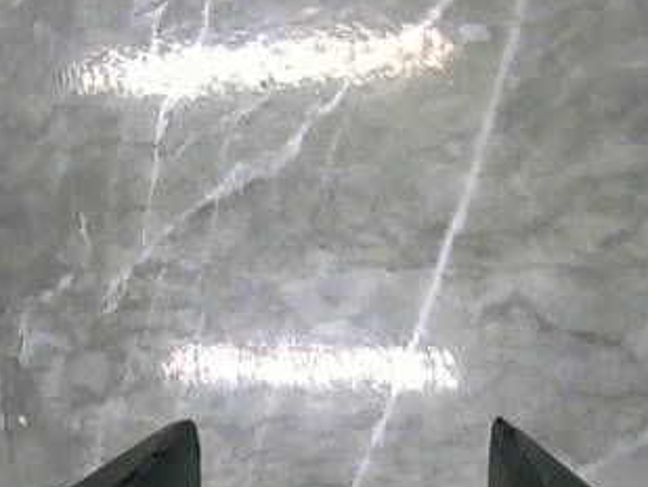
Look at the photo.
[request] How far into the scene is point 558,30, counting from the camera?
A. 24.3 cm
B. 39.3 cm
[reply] A. 24.3 cm
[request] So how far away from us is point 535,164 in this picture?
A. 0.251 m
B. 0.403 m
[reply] A. 0.251 m
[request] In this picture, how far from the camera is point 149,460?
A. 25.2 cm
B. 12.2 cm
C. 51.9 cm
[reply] B. 12.2 cm
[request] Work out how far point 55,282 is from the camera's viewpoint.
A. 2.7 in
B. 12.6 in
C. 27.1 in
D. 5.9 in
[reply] B. 12.6 in
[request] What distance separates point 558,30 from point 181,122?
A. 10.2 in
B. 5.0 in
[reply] B. 5.0 in
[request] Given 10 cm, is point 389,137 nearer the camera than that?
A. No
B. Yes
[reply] A. No
